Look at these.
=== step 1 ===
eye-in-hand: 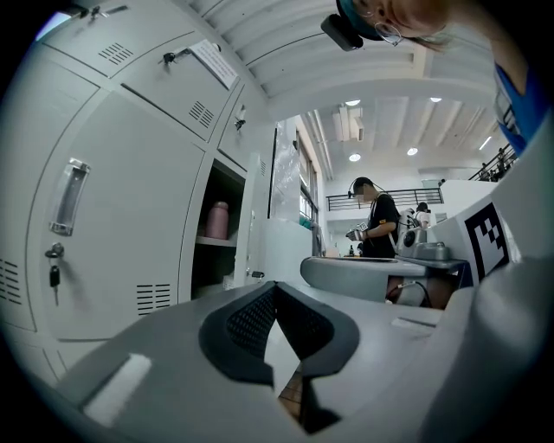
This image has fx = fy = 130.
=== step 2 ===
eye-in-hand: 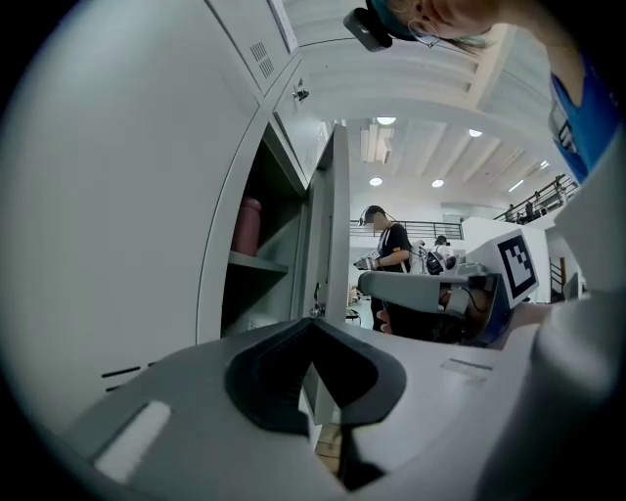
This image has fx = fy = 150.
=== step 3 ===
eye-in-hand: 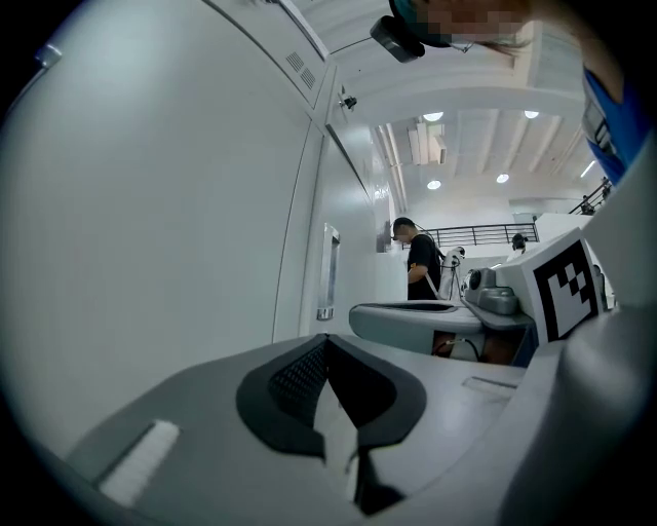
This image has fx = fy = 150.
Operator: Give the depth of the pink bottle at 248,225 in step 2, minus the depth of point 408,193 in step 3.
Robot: -17 feet
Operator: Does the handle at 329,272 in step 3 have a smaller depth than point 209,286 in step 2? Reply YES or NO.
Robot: NO
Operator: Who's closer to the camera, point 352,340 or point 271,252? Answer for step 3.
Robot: point 352,340
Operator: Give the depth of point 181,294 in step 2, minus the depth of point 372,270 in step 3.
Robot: -1 foot
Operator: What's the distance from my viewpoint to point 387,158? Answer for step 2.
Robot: 14 feet
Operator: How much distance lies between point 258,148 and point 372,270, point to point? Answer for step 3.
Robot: 1 foot
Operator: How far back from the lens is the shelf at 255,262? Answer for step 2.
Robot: 1 foot
